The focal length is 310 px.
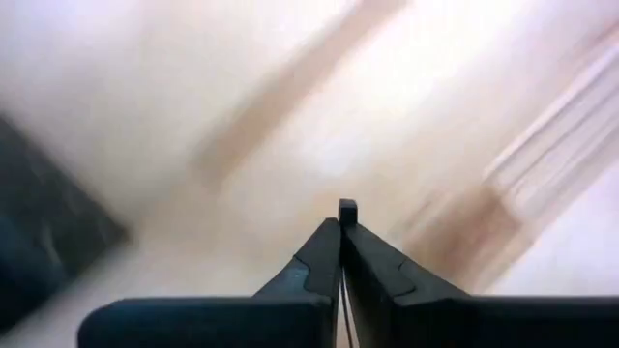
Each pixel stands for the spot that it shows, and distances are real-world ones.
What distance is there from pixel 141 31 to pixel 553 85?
7.49 inches

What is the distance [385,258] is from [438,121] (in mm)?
96

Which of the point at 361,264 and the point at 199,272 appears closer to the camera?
the point at 361,264

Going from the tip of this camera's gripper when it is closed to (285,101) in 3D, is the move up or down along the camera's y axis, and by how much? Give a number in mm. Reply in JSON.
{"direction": "up", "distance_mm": 53}

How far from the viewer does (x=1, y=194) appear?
0.128 meters

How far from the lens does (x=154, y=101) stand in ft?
0.435

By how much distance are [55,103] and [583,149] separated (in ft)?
0.804

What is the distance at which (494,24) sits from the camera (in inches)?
5.71

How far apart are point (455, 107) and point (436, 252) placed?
7.1cm

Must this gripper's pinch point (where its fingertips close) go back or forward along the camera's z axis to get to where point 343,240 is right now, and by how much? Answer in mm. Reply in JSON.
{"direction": "back", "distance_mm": 21}

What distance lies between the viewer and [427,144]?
0.148 m

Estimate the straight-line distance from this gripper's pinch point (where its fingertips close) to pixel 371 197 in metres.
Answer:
0.044

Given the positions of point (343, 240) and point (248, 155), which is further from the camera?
point (248, 155)

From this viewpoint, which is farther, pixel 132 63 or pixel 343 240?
pixel 132 63

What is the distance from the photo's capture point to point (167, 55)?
13.2 centimetres

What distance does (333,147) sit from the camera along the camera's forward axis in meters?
0.144

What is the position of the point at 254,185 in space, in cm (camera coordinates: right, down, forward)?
(-2.6, 0.4, 14.2)

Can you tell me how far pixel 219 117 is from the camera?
13.7cm

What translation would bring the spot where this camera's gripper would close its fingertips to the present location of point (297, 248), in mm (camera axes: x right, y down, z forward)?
(-17, 14, 36)

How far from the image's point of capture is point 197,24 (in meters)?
0.132

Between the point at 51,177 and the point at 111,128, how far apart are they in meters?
0.032

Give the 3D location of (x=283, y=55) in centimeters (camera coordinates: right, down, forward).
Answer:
(-1.2, -5.3, 13.7)

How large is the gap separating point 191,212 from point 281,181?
0.043 metres

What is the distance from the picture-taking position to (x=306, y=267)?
0.227 ft

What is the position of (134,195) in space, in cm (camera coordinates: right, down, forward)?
(-7.7, 0.8, 13.5)
